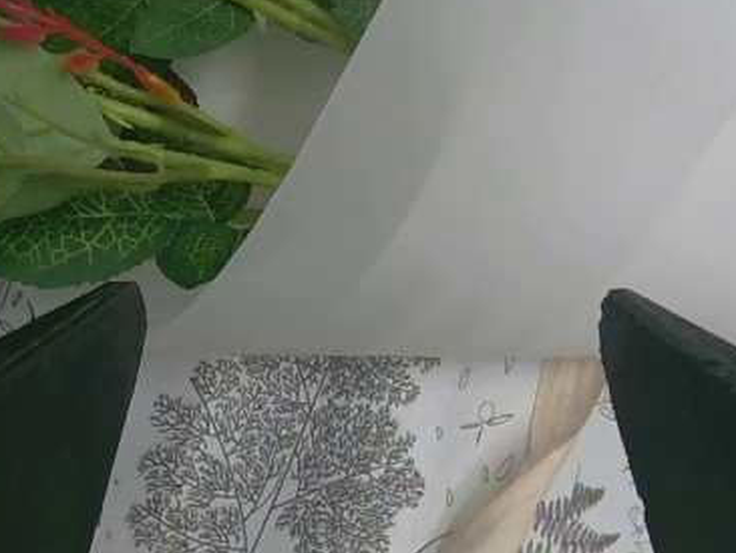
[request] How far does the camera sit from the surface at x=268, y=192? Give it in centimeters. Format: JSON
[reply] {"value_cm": 21.7}
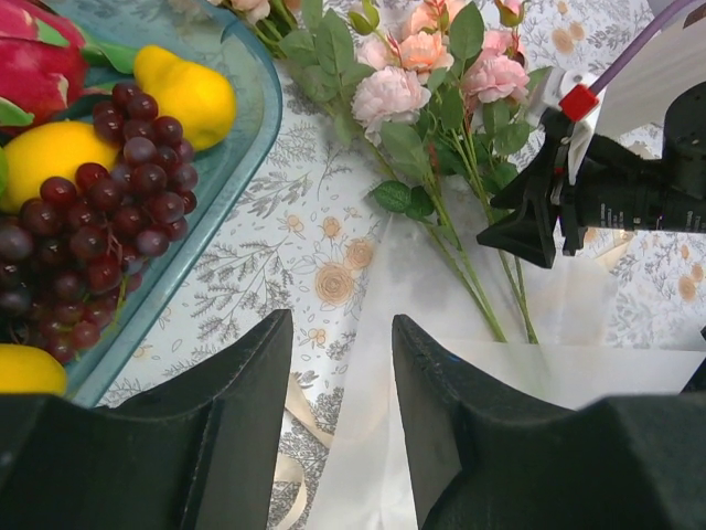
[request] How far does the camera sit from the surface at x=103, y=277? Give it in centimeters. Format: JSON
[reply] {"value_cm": 26.3}
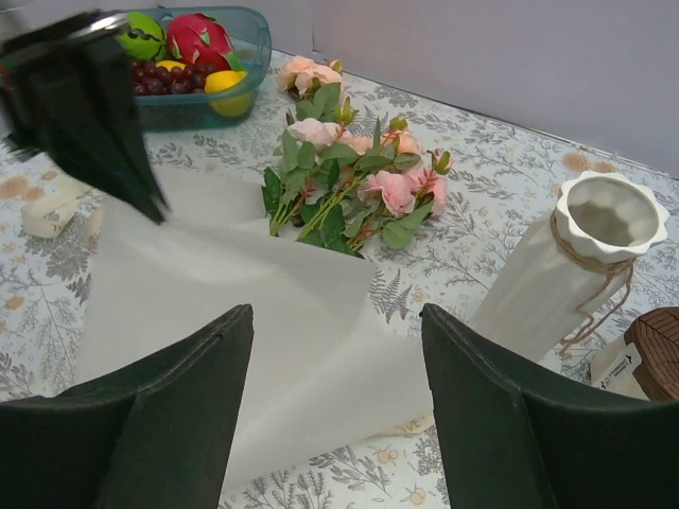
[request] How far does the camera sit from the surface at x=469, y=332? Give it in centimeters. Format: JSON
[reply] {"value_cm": 11.3}
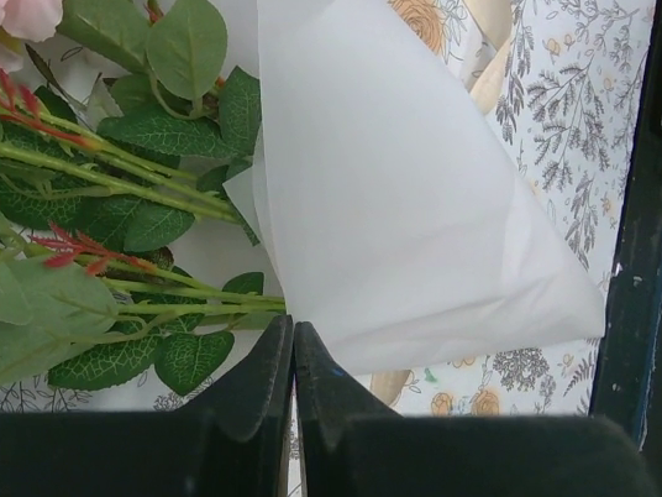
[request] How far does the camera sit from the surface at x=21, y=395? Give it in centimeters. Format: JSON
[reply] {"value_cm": 19.3}
